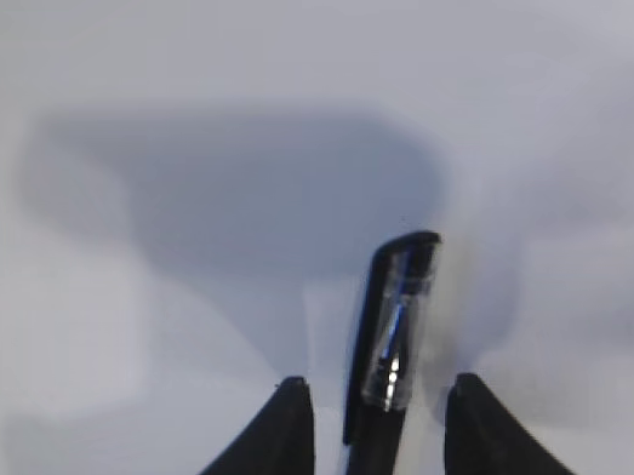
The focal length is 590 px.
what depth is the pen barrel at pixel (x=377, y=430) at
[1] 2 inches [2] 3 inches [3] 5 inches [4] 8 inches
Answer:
3
